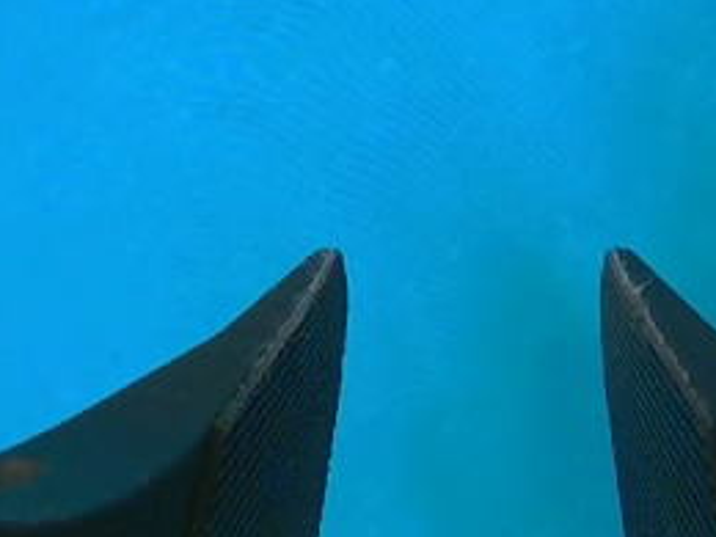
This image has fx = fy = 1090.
What is the depth value of the spot at pixel [183, 370] in centimeters? Just the number. Answer: 10.5
what depth is the spot at pixel [4, 345] at
Report lengths in centimeters. Just the number. Answer: 30.2
The spot at pixel [568, 497] vs the spot at pixel [673, 334]: is the first one farther from the camera? Answer: yes
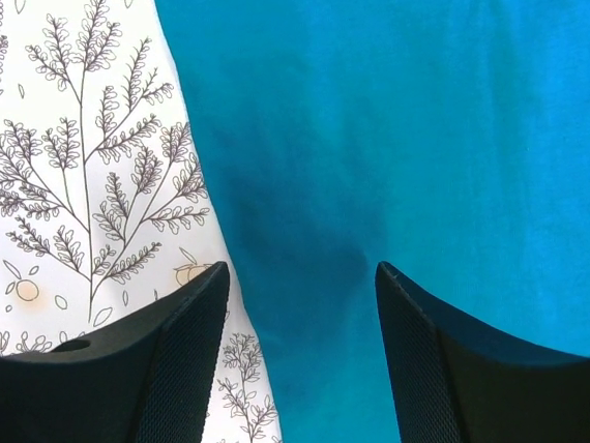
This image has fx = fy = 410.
What is the depth value of the spot at pixel [474, 270] in centimeters? Just the number. Answer: 16.1
what depth is the spot at pixel [93, 266] at
Report lengths in centimeters. Just the number. Answer: 16.2
